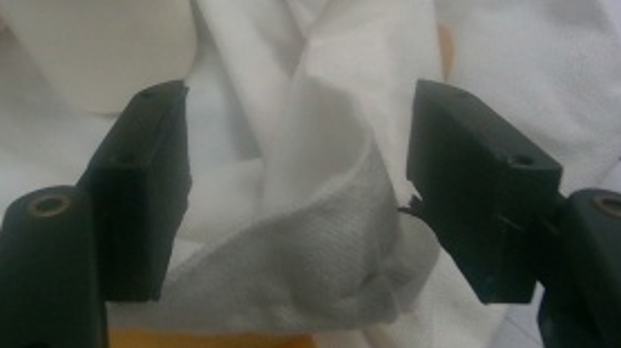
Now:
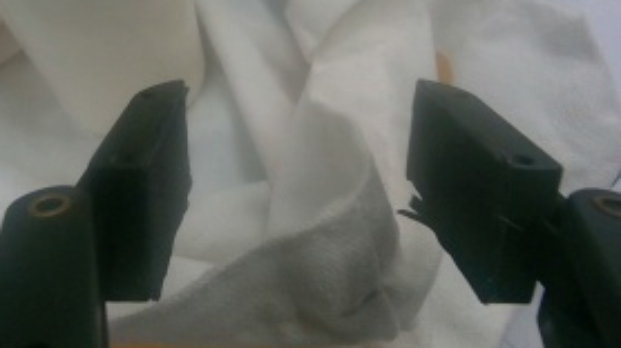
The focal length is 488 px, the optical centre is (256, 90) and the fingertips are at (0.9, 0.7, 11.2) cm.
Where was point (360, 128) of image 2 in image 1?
[359, 103]
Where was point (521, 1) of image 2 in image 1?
out of view
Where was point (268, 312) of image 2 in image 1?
[261, 295]
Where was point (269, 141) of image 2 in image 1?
[263, 118]
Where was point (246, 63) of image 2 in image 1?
[241, 39]
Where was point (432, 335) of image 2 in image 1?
[432, 314]
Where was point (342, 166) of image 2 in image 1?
[340, 142]
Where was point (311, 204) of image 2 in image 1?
[307, 181]
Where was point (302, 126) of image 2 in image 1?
[298, 101]
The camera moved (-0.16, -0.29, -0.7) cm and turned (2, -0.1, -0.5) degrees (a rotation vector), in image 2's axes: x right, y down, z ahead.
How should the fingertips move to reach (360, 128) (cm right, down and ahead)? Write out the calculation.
Same point in image 1: (359, 103)
Lens distortion: small
Without the rotation = (359, 103) rotated by (-2, 0.1, 0.5) degrees = (360, 121)
Parallax in y = 121 - 128 = -7 px, too small to triangulate
Depth by eye ≈ 13.8 cm
Right of the camera = (x - centre x) × depth / focal length = (360 - 256) × 13.8 / 488 = 2.9 cm
Down from the camera = (y - centre y) × depth / focal length = (128 - 90) × 13.8 / 488 = 1.1 cm
From the fingertips = (right, down, depth) - fingertips = (2.9, 1.1, 13.8) - (0.9, 0.7, 11.2) = (2.0, 0.4, 2.6) cm
Between the fingers? no
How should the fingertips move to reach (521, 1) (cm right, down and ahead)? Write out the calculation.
Same point in image 1: out of view, so can't triangulate
Depth by eye ≈ 18.1 cm
Right of the camera = (x - centre x) × depth / focal length = (521 - 256) × 18.1 / 488 = 9.8 cm
Down from the camera = (y - centre y) × depth / focal length = (1 - 90) × 18.1 / 488 = -3.3 cm
From the fingertips = (right, down, depth) - fingertips = (9.8, -3.3, 18.1) - (0.9, 0.7, 11.2) = (8.9, -4.0, 6.9) cm
Between the fingers? no
